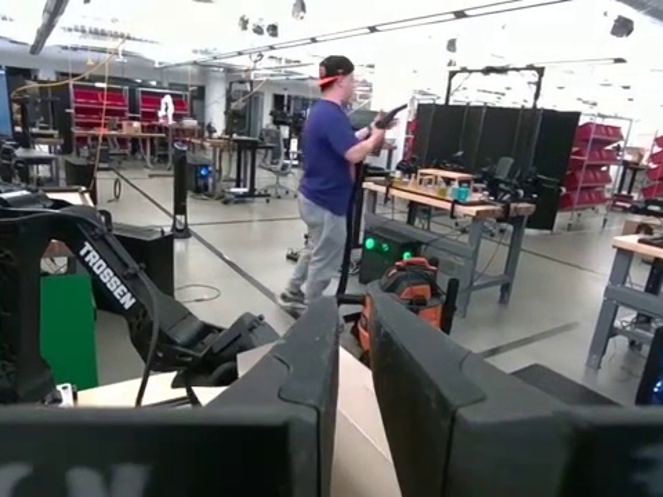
depth of the spot at x=467, y=177
[a] 29.58 meters
[b] 14.40 meters
[c] 3.41 meters
[d] 7.01 meters
-> c
Is it the case that the spot at x=325, y=145 lies farther from the camera than the spot at x=470, y=367?
[a] Yes
[b] No
-> a
What is the distance between the spot at x=470, y=367 and the spot at x=467, y=177, measured point to point?
[a] 3.53 meters
[b] 6.96 meters
-> a
Of the two, the spot at x=325, y=285 and the spot at x=35, y=227, which one is farther back?
[a] the spot at x=325, y=285
[b] the spot at x=35, y=227
-> a
How far away does the spot at x=395, y=182 sit from the point where this was shot?
[a] 0.97 meters
[b] 1.86 meters
[c] 3.57 meters
-> c
What is the depth value of the spot at x=582, y=320?
[a] 0.90 meters
[b] 3.20 meters
[c] 1.69 meters
[d] 6.05 meters
-> b
